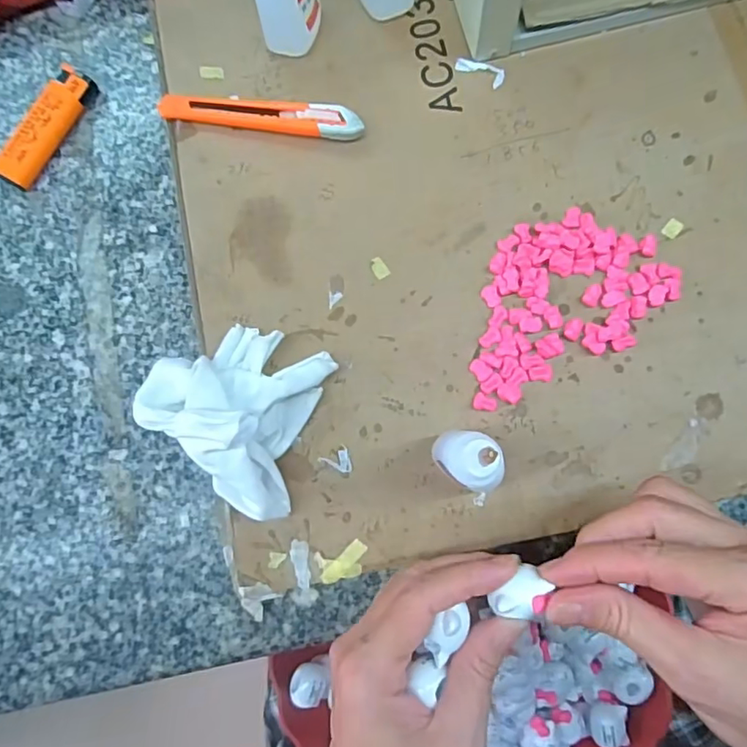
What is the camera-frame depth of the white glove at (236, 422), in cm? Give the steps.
Opposite edges: (279, 332), (224, 500)
Actual span across the view: about 8.9 cm
Apparent span = sqrt((279 - 224)^2 + (500 - 332)^2) = 177 px
Focal length: about 560 px
Distance = focal length * actual span / apparent span = 560 * 8.9 / 177 = 28.2 cm
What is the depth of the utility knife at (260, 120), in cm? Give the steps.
Opposite edges: (158, 102), (365, 126)
Actual span across the view: about 12.3 cm
Apparent span = sqrt((365 - 158)^2 + (126 - 102)^2) = 208 px
Distance = focal length * actual span / apparent span = 560 * 12.3 / 208 = 33.1 cm
